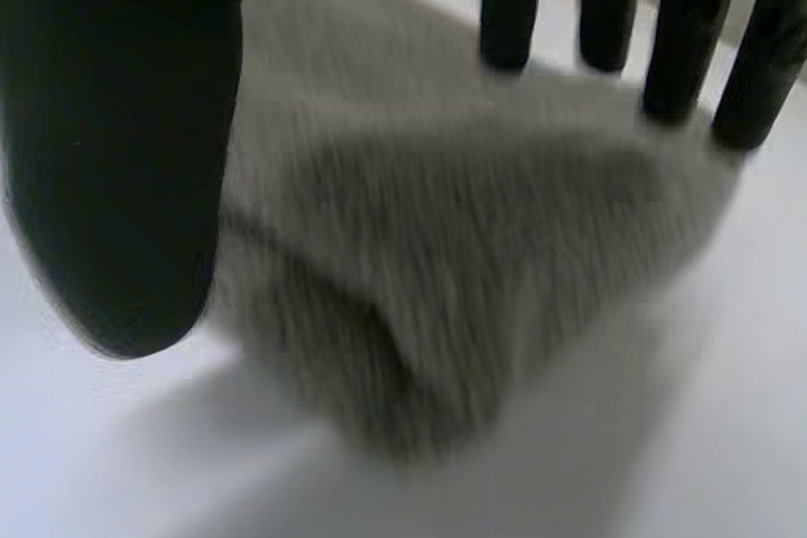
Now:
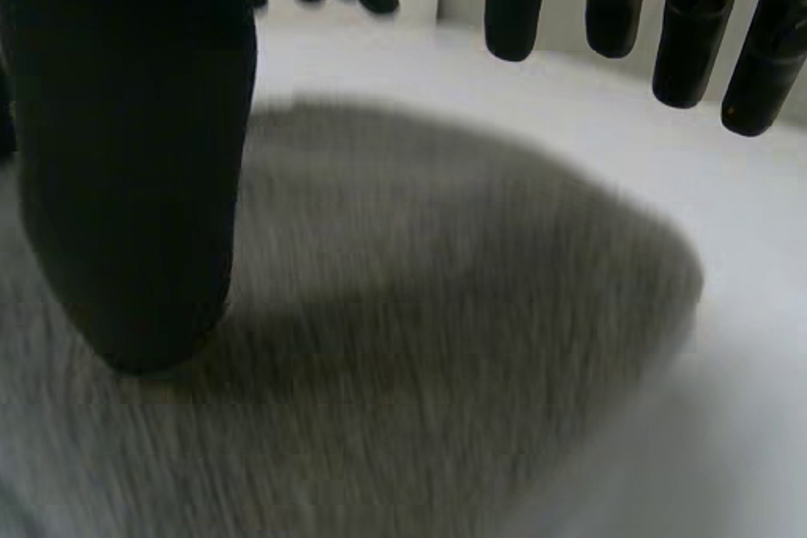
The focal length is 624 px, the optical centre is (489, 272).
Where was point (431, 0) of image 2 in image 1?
out of view
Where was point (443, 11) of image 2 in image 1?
out of view
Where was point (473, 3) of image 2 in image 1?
out of view
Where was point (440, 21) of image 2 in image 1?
out of view
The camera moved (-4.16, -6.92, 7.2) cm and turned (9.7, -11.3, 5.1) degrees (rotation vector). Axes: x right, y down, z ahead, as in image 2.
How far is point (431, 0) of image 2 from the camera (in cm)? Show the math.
Match in image 1: out of view, so can't triangulate
Depth ≈ 87.7 cm
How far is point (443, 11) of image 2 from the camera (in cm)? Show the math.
Match in image 1: out of view, so can't triangulate
Depth ≈ 89.7 cm
